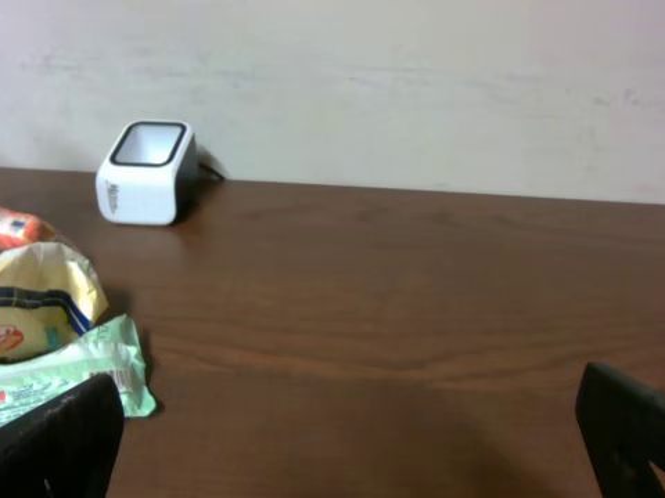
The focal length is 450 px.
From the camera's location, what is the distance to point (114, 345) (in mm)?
304

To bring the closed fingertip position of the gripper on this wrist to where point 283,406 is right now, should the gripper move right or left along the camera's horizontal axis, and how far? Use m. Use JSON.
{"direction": "left", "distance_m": 0.033}

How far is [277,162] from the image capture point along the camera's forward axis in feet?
1.967

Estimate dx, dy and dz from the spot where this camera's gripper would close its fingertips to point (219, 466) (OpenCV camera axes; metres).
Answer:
(-0.066, 0.091, 0.163)

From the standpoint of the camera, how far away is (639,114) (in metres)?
0.523

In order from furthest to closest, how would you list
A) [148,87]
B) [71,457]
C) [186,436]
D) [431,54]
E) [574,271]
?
[148,87]
[431,54]
[574,271]
[186,436]
[71,457]

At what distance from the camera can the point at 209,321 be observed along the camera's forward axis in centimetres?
36.6

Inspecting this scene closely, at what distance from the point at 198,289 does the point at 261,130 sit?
260 millimetres

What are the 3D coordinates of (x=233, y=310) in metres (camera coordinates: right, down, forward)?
(-0.083, 0.052, 0.379)

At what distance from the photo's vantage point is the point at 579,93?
51.8cm

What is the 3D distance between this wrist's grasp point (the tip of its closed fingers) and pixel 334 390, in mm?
220

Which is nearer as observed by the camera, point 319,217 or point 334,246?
point 334,246

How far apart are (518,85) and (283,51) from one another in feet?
0.917

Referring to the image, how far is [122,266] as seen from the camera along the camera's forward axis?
43.5cm

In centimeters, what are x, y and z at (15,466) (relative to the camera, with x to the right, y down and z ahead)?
(-4.6, 3.2, 6.5)

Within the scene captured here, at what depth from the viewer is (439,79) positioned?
0.526 m

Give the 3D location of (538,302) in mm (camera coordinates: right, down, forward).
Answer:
(182, 47, 393)

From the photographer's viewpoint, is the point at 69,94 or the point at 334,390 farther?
the point at 69,94

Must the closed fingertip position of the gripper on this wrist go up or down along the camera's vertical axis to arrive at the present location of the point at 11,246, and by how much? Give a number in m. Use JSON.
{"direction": "up", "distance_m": 0.036}

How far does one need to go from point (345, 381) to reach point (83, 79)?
1.688ft

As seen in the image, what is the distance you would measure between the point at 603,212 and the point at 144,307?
53.2cm

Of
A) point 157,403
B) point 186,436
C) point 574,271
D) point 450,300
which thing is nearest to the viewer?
point 186,436

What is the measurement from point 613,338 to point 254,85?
0.464 meters

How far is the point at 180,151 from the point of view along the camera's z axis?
1.646ft

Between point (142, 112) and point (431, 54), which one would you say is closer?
point (431, 54)

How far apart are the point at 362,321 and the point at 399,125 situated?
292mm

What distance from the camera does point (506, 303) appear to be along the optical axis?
1.281 ft
